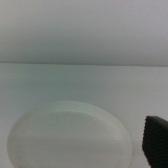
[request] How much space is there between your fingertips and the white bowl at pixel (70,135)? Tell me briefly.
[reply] About 239 mm from the white bowl at pixel (70,135).
